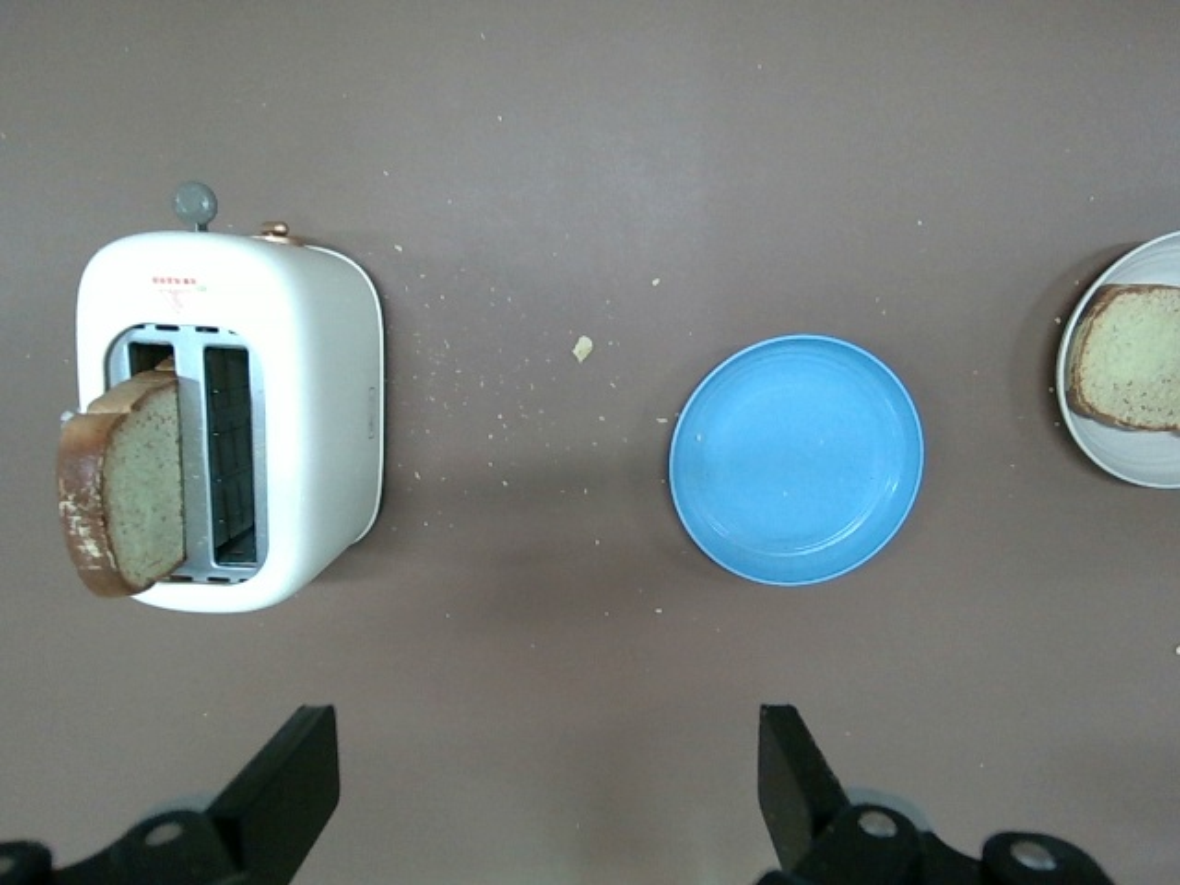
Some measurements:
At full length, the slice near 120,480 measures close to 4.1 in.
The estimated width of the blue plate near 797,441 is 7.8 in.
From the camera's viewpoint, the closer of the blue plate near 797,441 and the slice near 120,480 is the slice.
